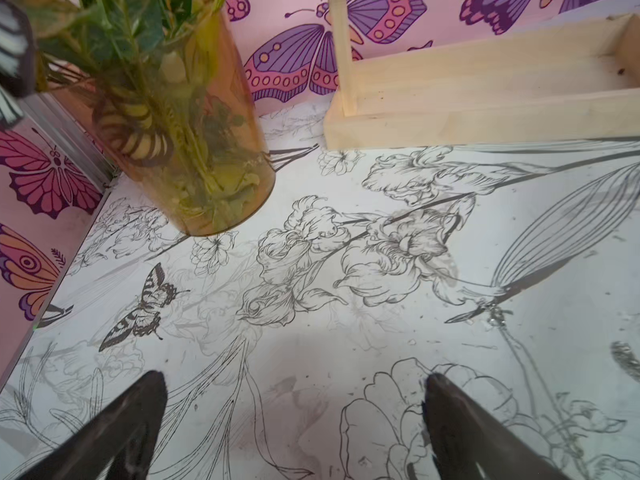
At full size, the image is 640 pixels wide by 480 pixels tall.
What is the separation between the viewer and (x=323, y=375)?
0.609ft

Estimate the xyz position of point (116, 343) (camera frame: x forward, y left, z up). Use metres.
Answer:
(0.230, 0.186, -0.088)

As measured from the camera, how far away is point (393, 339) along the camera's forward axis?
7.55 inches

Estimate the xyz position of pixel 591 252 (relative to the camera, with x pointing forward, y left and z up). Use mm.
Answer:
(204, -184, -8)

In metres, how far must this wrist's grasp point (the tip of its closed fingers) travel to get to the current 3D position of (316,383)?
0.098

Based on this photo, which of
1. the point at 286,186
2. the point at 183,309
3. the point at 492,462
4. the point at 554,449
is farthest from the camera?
the point at 286,186

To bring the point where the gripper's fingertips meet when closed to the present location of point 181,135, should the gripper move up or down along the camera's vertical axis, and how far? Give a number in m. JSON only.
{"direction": "up", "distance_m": 0.132}

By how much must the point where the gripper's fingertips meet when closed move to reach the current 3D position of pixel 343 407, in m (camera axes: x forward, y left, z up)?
(0.077, -0.023, -0.050)

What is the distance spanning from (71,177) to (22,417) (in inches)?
14.68

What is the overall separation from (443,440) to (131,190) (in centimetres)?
46.2

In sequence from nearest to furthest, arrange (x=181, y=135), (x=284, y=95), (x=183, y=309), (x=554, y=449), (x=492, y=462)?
(x=492, y=462)
(x=554, y=449)
(x=181, y=135)
(x=183, y=309)
(x=284, y=95)

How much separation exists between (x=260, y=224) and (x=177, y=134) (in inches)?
4.44

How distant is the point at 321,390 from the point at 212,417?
0.253ft

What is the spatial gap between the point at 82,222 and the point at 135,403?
0.506m

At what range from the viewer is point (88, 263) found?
1.000 feet

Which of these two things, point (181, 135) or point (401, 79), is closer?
point (181, 135)

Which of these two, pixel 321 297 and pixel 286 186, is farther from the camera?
pixel 286 186

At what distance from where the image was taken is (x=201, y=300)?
0.791ft

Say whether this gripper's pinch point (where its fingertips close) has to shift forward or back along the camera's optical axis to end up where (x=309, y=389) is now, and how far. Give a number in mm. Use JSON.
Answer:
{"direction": "forward", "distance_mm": 87}

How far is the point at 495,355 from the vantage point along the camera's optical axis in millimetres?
176

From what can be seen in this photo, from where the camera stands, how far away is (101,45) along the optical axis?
158 mm

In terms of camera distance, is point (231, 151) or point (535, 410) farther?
point (231, 151)

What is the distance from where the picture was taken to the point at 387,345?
7.48 inches

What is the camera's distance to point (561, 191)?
238mm

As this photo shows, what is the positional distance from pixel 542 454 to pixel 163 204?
32.2 centimetres

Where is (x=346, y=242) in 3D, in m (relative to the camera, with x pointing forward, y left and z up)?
(0.249, -0.023, -0.002)

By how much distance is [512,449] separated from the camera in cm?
6.7
